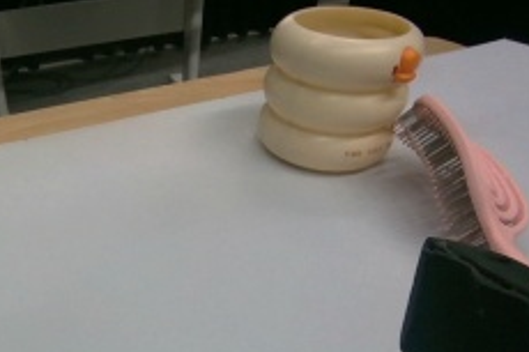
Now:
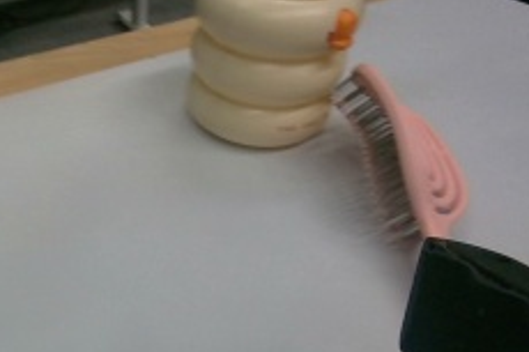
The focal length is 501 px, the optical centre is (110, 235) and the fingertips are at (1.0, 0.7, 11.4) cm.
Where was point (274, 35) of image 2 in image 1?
[344, 68]
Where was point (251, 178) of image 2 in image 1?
[318, 198]
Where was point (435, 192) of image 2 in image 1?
[499, 205]
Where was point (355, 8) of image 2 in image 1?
[417, 47]
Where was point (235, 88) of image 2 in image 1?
[306, 117]
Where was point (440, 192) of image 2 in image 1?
[503, 206]
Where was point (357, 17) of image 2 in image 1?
[419, 55]
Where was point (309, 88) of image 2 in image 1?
[374, 117]
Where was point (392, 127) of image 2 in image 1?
[455, 149]
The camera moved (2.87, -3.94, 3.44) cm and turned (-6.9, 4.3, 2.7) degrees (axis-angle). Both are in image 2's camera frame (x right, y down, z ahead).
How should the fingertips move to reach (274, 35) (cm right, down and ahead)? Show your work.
Match in image 1: (344, 68)
Lens distortion: small
With the camera's turn undone = (344, 68) rotated by (6.9, -4.3, -2.7) degrees = (300, -6)
Shift in y = -6 - 35 = -41 px
Pixels from centre = -6 - 235 = -241 px
Depth = (focal length * move down - pixels from centre * move ahead) / shift = (501 * (-3.94) - (-241) * 3.44) / (-41) = (-1973.94 - (-829.04)) / (-41) = -1144.9 / (-41) = 27.9 cm
Right of the camera = (x - centre x) * depth / focal length = (274 - 110) * 27.9 / 501 = 9.1 cm
Down from the camera = (y - centre y) * depth / focal length = (35 - 235) * 27.9 / 501 = -11.1 cm
Offset = (right, down, depth) - fingertips = (9.1, -11.1, 27.9) - (1.0, 0.7, 11.4) = (8.1, -11.8, 16.5) cm
Between the fingers? no
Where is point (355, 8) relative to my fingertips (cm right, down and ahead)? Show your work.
Match in image 1: (417, 47)
Lens distortion: small
With the camera's turn undone = (417, 47) rotated by (6.9, -4.3, -2.7) degrees = (372, -30)
Shift in y = -30 - 8 = -38 px
Pixels from centre = -30 - 235 = -265 px
Depth = (focal length * move down - pixels from centre * move ahead) / shift = (501 * (-3.94) - (-265) * 3.44) / (-38) = (-1973.94 - (-911.6)) / (-38) = -1062.34 / (-38) = 28.0 cm
Right of the camera ≈ 13.8 cm
Down from the camera ≈ -12.8 cm
Offset = (right, down, depth) - fingertips = (13.8, -12.8, 28.0) - (1.0, 0.7, 11.4) = (12.8, -13.5, 16.6) cm
Between the fingers? no
